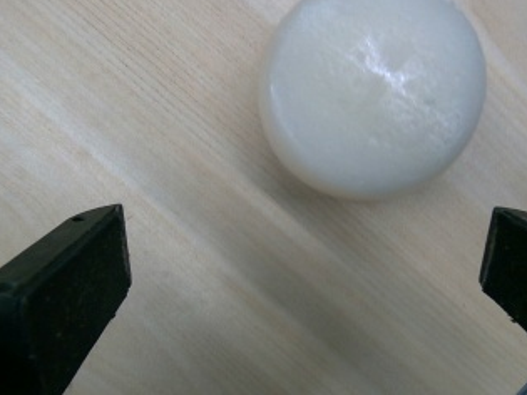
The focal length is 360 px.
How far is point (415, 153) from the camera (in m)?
0.099
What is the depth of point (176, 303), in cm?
14.2
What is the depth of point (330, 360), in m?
0.144
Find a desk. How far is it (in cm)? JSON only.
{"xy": [86, 102], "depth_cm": 13.7}
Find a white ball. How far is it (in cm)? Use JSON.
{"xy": [372, 87], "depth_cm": 9.6}
